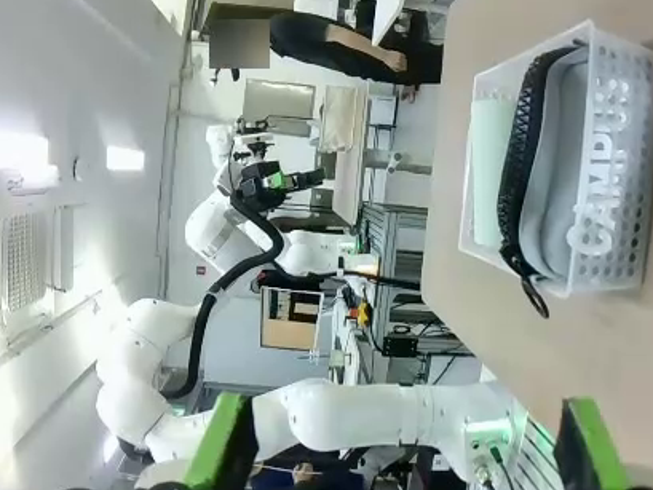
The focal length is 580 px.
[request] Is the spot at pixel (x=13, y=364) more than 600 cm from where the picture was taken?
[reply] No
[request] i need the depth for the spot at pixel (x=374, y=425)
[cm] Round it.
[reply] Roughly 91 cm
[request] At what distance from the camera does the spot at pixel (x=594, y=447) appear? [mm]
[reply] Roughly 103 mm
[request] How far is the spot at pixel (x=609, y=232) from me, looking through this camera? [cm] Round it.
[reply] Roughly 41 cm
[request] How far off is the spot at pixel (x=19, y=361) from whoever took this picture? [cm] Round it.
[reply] Roughly 324 cm
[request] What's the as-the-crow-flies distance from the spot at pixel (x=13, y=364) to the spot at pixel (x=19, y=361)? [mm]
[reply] Roughly 75 mm
